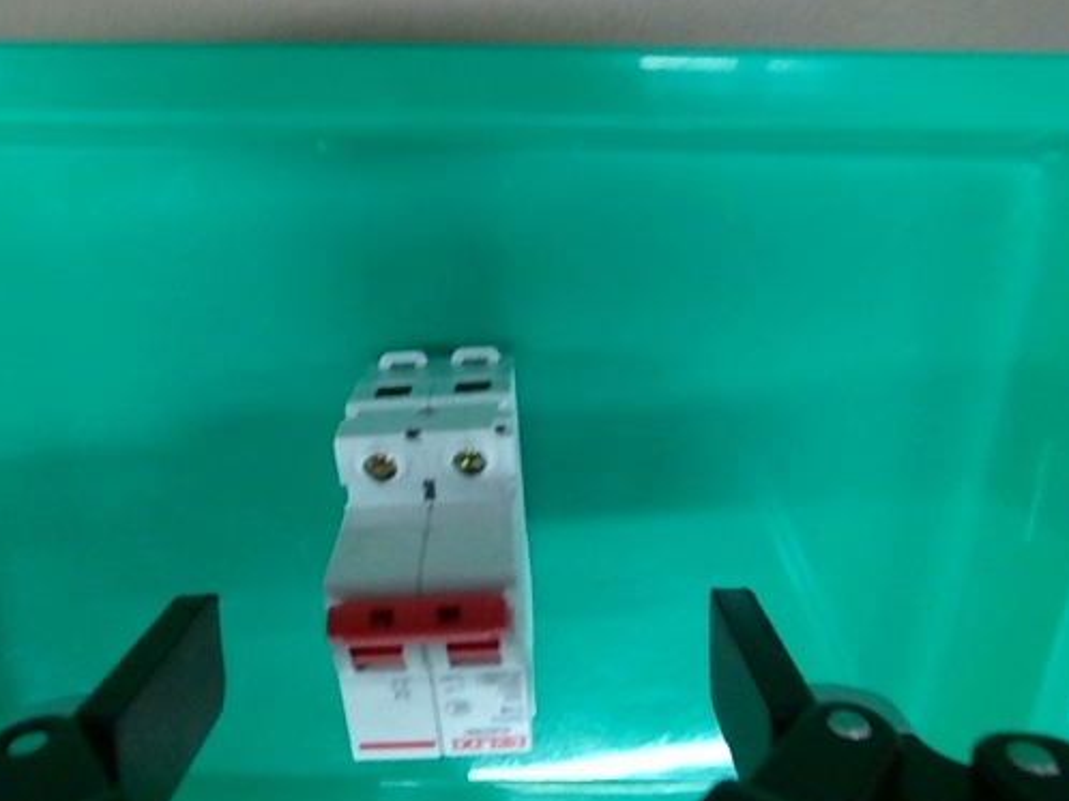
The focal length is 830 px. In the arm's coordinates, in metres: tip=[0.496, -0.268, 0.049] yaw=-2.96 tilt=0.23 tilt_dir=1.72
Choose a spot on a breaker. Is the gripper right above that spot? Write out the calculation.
Breaker: at (426, 580)
Spot straight below the gripper: (465, 606)
Offset right in the image ≈ -0.007 m
Offset up in the image ≈ 0.012 m
Image right, in the arm's axes = (cos(yaw), sin(yaw)) = (cos(-2.96), sin(-2.96)) = (-0.984, -0.181)
Image up, in the arm's axes = (-sin(yaw), cos(yaw)) = (0.181, -0.984)
Move = offset right · image right + offset up · image up = -0.007 · (-0.984, -0.181) + 0.012 · (0.181, -0.984) = (0.009, -0.011) m
Target = tip + move = (0.496, -0.268) + (0.009, -0.011) = (0.505, -0.279) m
Distance to move = √(0.009² + (-0.011)²) = 0.014 m
Lined up (within 0.02 m)? 0.014 < 0.02, so yes
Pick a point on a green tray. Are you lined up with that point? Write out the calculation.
Green tray: at (846, 316)
Spot straight below the gripper: (465, 606)
Offset right in the image ≈ 0.091 m
Offset up in the image ≈ 0.040 m
Image right, in the arm's axes = (cos(yaw), sin(yaw)) = (cos(-2.96), sin(-2.96)) = (-0.984, -0.181)
Image up, in the arm's axes = (-sin(yaw), cos(yaw)) = (0.181, -0.984)
Move = offset right · image right + offset up · image up = 0.091 · (-0.984, -0.181) + 0.040 · (0.181, -0.984) = (-0.082, -0.056) m
Target = tip + move = (0.496, -0.268) + (-0.082, -0.056) = (0.414, -0.324) m
Distance to move = √((-0.082)² + (-0.056)²) = 0.099 m
Lined up (within 0.02 m)? 0.099 ≥ 0.02, so no
